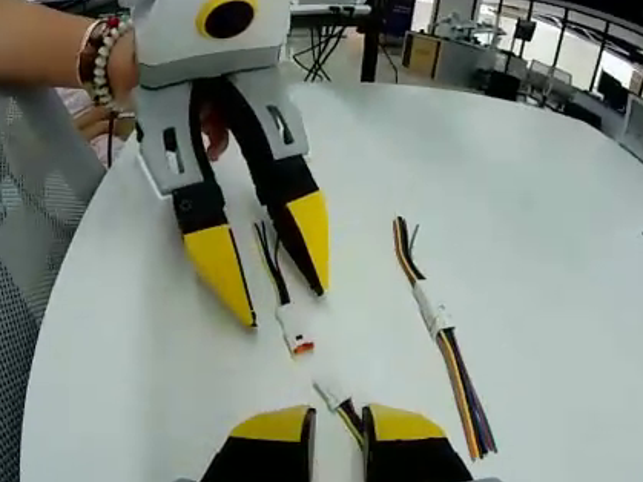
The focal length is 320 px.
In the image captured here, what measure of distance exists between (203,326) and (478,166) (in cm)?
30.8

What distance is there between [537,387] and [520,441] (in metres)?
0.03

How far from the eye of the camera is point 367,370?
0.455 feet

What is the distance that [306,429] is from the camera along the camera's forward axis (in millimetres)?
93

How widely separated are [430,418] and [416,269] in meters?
0.09

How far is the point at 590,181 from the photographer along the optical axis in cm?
34.7

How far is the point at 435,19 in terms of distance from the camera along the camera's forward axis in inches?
187.94

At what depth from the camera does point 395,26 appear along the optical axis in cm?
485.6

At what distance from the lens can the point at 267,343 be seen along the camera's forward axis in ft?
0.48

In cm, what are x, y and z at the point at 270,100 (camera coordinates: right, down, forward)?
(-2.8, -7.7, 16.5)

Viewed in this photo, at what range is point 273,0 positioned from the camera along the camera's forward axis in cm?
11.7

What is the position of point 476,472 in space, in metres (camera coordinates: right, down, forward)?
(0.065, 0.095, 0.099)

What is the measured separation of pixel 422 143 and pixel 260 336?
0.29m

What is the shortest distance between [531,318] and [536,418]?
0.07 metres

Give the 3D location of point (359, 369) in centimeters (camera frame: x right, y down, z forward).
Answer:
(1.7, 5.8, 13.9)

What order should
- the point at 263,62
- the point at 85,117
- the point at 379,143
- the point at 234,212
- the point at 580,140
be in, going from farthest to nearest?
1. the point at 85,117
2. the point at 580,140
3. the point at 379,143
4. the point at 234,212
5. the point at 263,62

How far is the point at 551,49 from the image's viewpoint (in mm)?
3993

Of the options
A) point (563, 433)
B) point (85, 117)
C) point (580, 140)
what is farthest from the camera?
point (85, 117)

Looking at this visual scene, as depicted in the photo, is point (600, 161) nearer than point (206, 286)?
No

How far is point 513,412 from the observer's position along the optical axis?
0.12 meters

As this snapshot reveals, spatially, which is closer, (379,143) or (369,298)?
(369,298)

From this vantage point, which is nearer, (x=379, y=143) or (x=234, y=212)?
(x=234, y=212)

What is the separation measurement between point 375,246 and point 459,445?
5.10 inches
